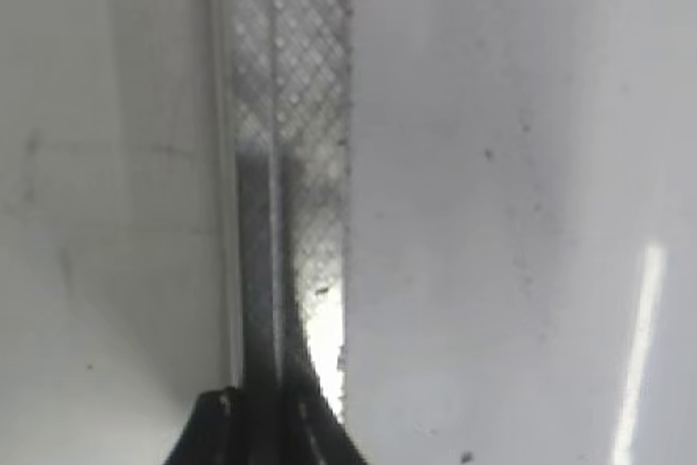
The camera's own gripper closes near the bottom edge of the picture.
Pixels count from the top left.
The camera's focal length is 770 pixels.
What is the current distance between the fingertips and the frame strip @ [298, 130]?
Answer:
5.0 centimetres
